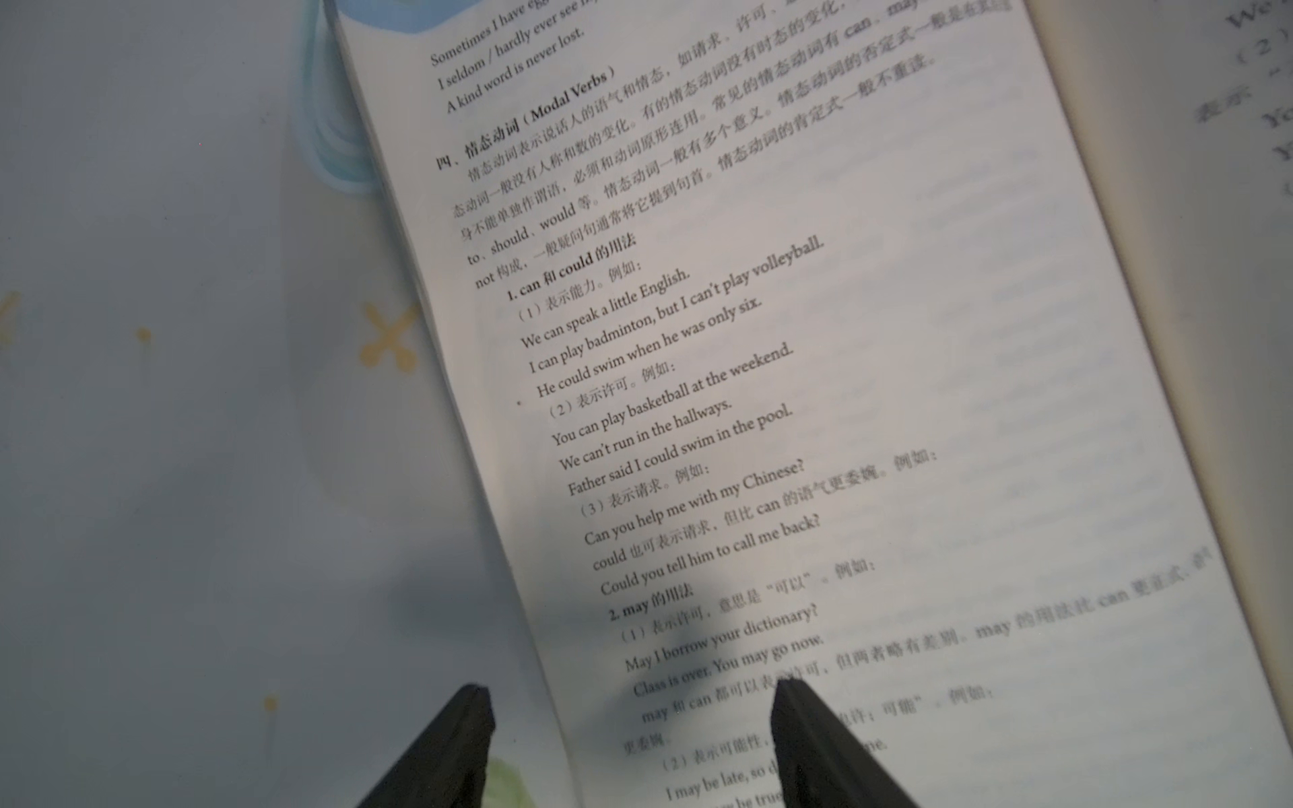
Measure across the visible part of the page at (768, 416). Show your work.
Physical size ≈ 16.9 cm
Edges: (490, 505), (1129, 301)
Apparent size = sqrt((1129 - 490)^2 + (505 - 301)^2) = 671 px
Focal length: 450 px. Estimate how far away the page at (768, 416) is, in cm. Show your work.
Distance = focal length * physical size / apparent size = 450 * 16.9 / 671 = 11.3 cm
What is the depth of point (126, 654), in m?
0.143
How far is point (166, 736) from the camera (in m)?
0.142
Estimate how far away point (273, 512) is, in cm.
13.8
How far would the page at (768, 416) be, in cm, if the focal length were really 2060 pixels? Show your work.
Distance = focal length * physical size / apparent size = 2060 * 16.9 / 671 = 51.9 cm
